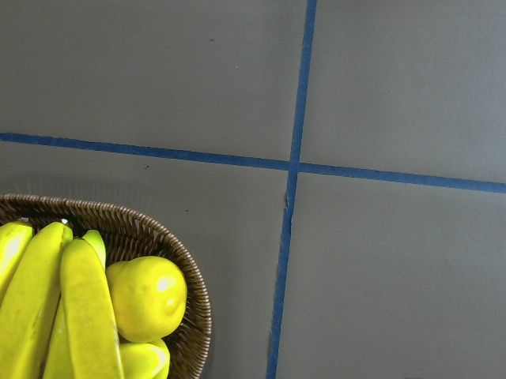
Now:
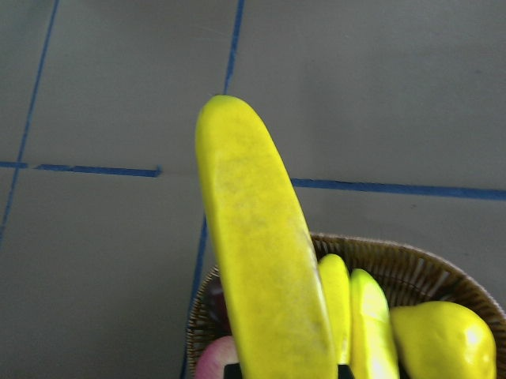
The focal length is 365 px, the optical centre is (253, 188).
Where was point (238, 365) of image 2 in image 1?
out of view
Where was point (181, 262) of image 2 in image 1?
out of view
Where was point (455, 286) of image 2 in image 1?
[163, 242]
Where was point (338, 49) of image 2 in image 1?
out of view
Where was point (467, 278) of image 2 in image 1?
[169, 235]
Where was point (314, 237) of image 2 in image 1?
[37, 200]
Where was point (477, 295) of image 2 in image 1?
[177, 250]
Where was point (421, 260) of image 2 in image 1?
[136, 220]
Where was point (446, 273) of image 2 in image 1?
[155, 232]
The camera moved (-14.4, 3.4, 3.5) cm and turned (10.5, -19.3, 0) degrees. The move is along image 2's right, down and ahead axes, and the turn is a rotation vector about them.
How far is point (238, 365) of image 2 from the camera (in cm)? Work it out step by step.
Same point in image 1: out of view, so can't triangulate
Depth by eye ≈ 12.4 cm
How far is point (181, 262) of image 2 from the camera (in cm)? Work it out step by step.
Same point in image 1: out of view, so can't triangulate
Depth by eye ≈ 47.6 cm
